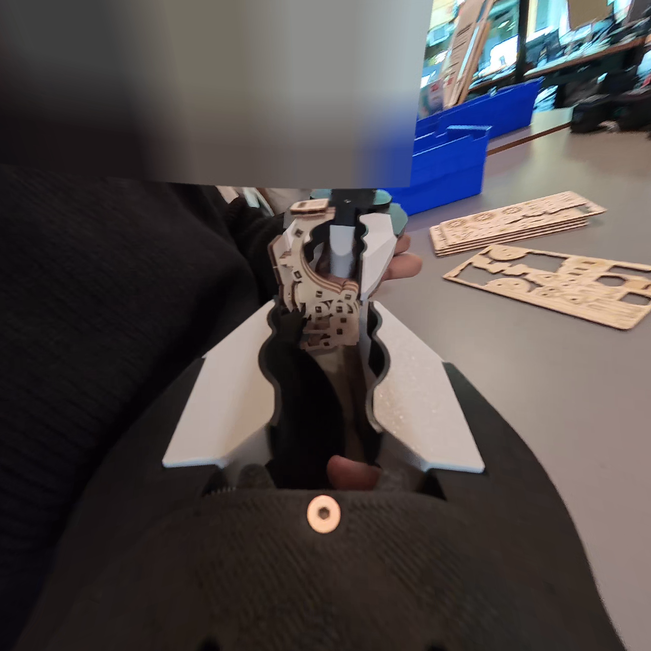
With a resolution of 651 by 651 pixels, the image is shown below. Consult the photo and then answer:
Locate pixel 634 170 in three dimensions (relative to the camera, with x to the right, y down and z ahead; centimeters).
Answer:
(44.2, -22.1, 39.1)

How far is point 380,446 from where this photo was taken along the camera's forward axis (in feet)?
0.238

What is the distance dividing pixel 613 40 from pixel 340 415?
295.8 cm

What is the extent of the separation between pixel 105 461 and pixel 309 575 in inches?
2.05

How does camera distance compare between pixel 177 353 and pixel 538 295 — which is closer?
pixel 177 353

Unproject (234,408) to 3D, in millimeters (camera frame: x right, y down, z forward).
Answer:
(-25, 23, 75)

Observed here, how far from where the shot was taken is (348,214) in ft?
0.763

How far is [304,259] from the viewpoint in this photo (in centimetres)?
13.8

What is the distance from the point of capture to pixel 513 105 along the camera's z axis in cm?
77.6

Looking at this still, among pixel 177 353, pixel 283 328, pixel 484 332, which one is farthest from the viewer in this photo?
pixel 484 332

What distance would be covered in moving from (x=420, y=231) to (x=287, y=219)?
32.7 centimetres

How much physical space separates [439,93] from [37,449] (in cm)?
129.3

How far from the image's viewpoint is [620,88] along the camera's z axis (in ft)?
1.816

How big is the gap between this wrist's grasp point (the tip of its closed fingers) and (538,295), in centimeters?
22.3

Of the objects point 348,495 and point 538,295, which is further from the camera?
point 538,295

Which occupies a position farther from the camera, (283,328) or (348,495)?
(283,328)

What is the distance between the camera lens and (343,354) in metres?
0.289

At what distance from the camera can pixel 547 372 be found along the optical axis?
0.196 metres

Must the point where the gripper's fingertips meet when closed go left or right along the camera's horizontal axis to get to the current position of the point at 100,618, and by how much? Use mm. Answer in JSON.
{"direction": "left", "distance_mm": 32}

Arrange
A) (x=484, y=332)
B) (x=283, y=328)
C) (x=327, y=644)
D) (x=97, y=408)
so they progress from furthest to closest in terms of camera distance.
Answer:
(x=484, y=332) → (x=283, y=328) → (x=97, y=408) → (x=327, y=644)

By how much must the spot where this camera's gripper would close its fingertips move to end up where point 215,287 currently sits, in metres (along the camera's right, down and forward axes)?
(-0.080, -0.013, 0.045)

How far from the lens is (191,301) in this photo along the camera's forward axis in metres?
0.168

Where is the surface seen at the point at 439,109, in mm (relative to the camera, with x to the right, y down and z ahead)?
(406, -772, 975)

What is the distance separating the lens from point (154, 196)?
172mm

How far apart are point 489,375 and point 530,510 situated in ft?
0.580

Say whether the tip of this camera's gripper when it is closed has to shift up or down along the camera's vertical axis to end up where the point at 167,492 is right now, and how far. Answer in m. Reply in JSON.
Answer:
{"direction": "down", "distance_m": 0.049}

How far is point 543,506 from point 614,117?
87.5 cm
